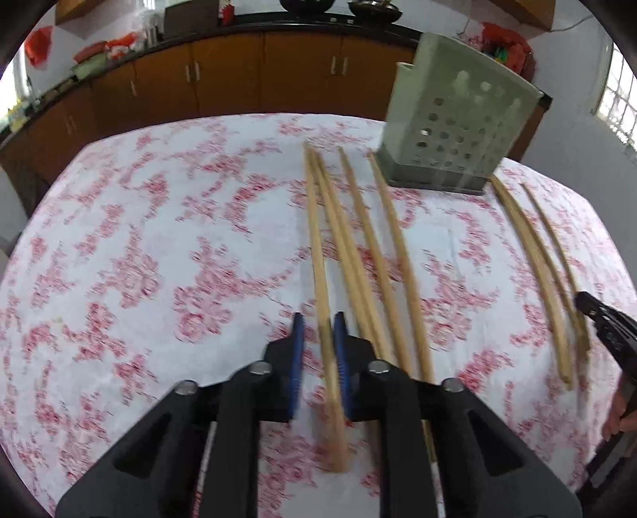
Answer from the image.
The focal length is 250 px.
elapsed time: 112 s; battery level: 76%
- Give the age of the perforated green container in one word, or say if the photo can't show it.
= Unknown
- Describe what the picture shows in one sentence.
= A robot gripper reaches over a table with a red and white floral tablecloth, where several wooden chopsticks lie near a green perforated container in a kitchen.
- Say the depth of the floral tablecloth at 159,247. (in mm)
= 149
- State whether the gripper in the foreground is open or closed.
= It is open.
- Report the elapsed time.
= 112 s
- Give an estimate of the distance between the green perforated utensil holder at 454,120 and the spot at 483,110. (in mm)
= 31
